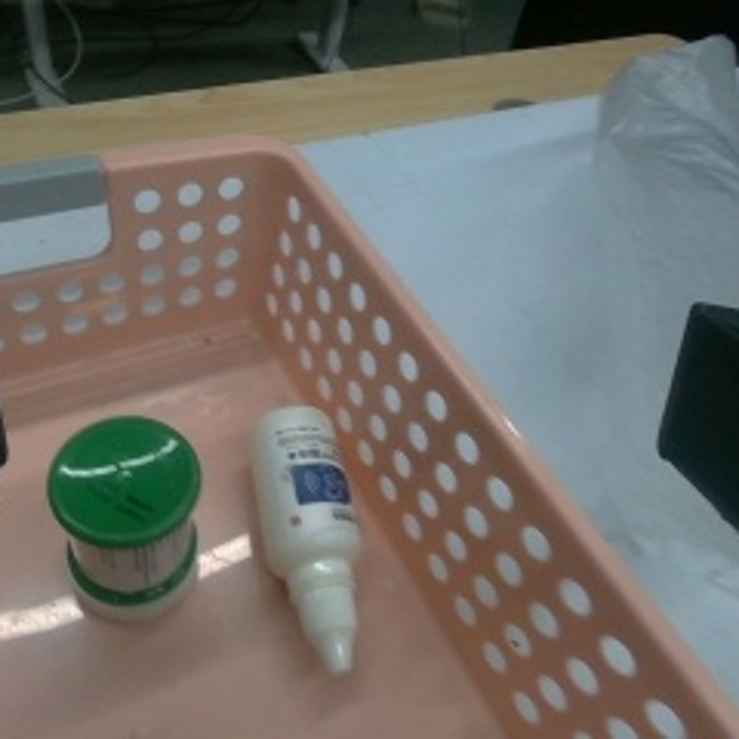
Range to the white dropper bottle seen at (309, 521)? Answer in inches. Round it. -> 8in
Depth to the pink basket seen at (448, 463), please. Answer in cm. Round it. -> 19cm
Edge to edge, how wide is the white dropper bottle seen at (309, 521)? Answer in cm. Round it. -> 3cm
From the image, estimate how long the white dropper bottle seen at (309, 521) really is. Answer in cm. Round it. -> 8cm
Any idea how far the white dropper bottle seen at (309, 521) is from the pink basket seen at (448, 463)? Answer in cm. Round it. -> 5cm
